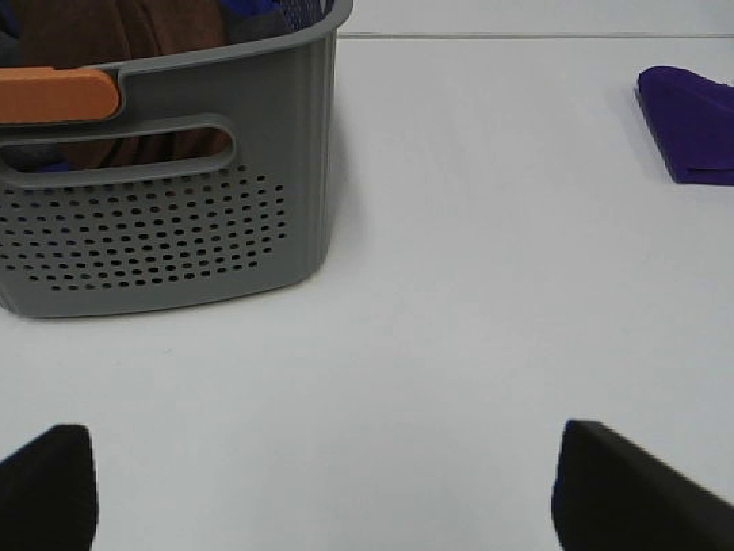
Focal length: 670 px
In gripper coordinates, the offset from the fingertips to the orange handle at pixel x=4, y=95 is 13.8cm to the left, 4.9cm up and 20.9cm forward.
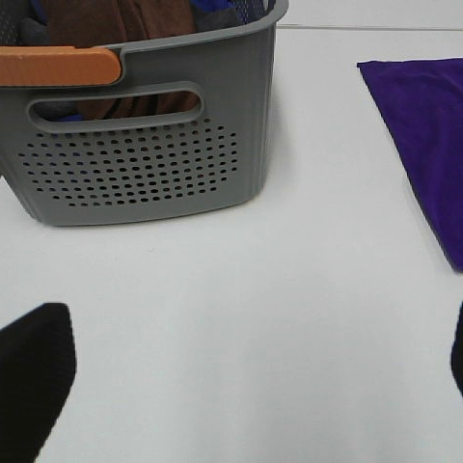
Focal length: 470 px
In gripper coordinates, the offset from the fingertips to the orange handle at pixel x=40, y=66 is 13.5cm to the left, 5.1cm up and 20.7cm forward.
